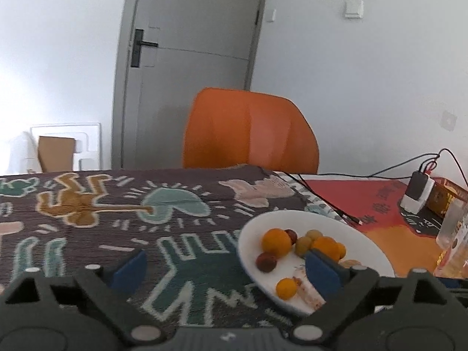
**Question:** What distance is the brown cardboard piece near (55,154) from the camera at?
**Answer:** ~1420 mm

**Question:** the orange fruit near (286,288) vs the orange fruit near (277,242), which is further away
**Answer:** the orange fruit near (277,242)

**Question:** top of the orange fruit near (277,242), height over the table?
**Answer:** ~39 mm

